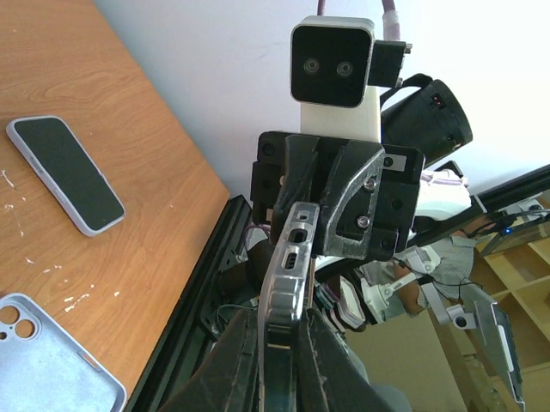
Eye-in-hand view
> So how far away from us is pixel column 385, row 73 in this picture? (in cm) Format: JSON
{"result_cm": 17.7}
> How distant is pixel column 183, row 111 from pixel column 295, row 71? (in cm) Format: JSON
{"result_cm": 62.5}
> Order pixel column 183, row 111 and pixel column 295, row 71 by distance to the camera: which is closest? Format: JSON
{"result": "pixel column 295, row 71"}
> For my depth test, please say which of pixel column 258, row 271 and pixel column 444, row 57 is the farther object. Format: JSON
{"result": "pixel column 444, row 57"}
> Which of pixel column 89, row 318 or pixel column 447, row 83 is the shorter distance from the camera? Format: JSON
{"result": "pixel column 89, row 318"}
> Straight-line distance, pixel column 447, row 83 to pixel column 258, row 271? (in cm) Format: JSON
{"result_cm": 53.5}
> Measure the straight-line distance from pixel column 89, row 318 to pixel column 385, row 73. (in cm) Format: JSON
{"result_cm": 35.7}
